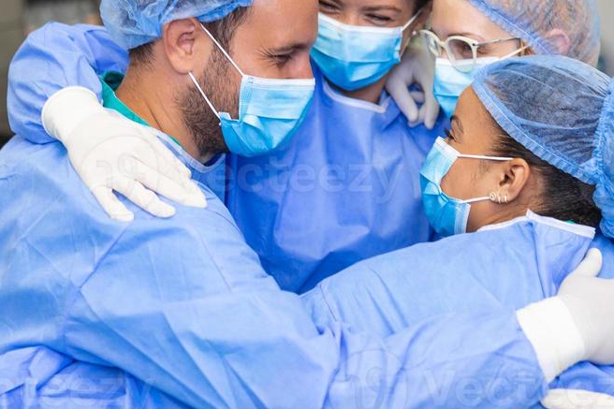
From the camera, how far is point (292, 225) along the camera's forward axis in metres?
1.63

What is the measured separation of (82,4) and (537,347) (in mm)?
4261

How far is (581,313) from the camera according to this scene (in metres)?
1.20

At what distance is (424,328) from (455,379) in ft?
0.23

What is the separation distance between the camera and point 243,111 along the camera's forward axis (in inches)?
57.4

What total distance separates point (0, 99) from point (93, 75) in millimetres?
3321

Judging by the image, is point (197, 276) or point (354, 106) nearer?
point (197, 276)

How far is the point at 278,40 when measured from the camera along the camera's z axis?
1.45 m

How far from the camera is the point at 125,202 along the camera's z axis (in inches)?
50.4

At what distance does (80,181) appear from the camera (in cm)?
132

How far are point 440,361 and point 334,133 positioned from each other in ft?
1.98

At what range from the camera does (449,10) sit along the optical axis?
1.57 metres

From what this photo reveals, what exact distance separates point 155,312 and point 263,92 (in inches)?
14.8

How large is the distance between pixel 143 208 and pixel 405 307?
30 centimetres

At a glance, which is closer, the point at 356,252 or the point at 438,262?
the point at 438,262

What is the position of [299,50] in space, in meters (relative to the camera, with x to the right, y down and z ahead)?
(-0.01, -0.20, 1.49)

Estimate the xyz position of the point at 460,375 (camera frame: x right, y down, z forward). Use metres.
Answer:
(0.16, 0.17, 1.15)

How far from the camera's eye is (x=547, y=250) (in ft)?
4.26

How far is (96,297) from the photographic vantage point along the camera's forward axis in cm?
123

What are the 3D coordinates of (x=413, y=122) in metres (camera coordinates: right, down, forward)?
(0.16, -0.12, 1.70)
